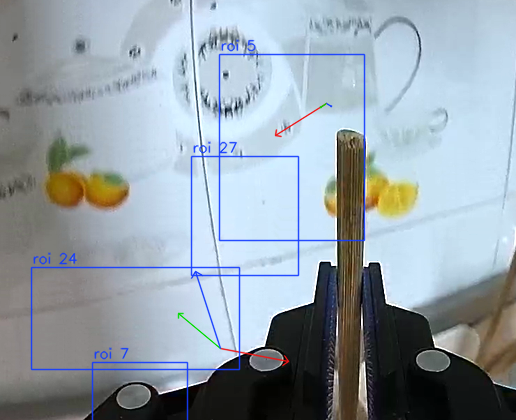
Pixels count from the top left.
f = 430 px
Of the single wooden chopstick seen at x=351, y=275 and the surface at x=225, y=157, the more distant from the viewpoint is the surface at x=225, y=157.
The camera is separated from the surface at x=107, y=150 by 30.2 cm.
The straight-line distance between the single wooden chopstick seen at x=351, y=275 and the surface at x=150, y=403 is 6.3 cm.
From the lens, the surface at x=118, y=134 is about 30.0 cm away.
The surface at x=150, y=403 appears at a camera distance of 7.3 cm.
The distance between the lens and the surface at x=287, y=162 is 34.5 cm.
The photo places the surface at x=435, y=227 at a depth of 42.1 cm.
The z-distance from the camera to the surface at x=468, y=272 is 46.7 cm.
